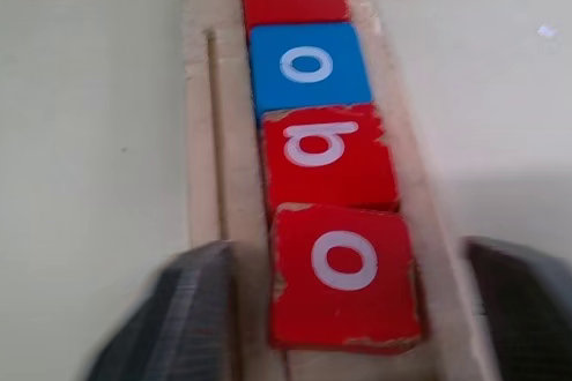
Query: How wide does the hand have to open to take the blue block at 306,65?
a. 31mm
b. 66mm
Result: a. 31mm
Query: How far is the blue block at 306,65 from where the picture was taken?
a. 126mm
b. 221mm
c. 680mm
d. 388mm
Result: a. 126mm
